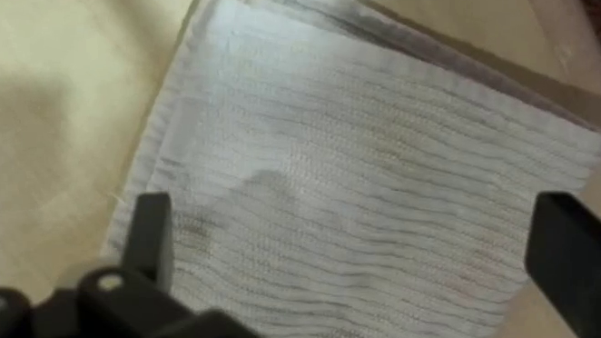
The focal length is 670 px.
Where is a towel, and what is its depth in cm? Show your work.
Pixel: (353, 156)
Edges: (158, 96), (525, 279)
Span in the image = √((525 - 158)² + (279 - 96)²) = 410 px
Real span ≈ 18.3 cm
Depth = focal length · real span / span in the image = 670 · 18.3 / 410 = 29.9 cm
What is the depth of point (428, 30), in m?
0.279
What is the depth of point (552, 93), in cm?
29.4
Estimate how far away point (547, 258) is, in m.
0.153
